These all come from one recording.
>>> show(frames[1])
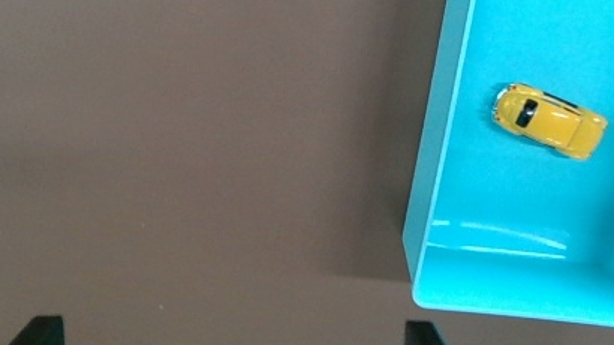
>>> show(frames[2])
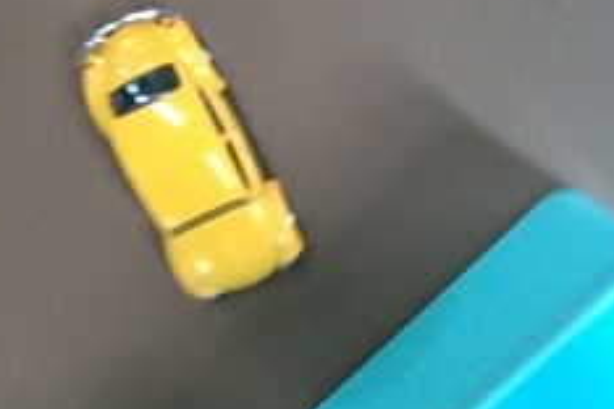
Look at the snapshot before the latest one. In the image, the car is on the right.
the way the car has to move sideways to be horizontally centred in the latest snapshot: right.
